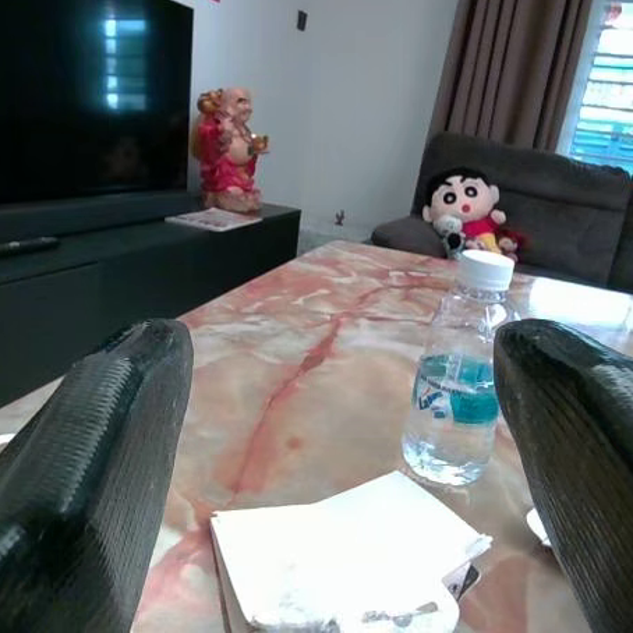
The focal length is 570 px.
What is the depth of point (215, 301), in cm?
59.5
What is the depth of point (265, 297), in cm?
62.5
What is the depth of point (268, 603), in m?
0.216
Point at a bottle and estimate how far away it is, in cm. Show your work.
Pixel: (452, 420)
Edges: (439, 483), (485, 253)
Size in pixels = √((485 - 439)² + (483 - 253)²) = 235 px
True size ≈ 13.5 cm
Depth = focal length · true size / size in pixels = 570 · 13.5 / 235 = 32.7 cm
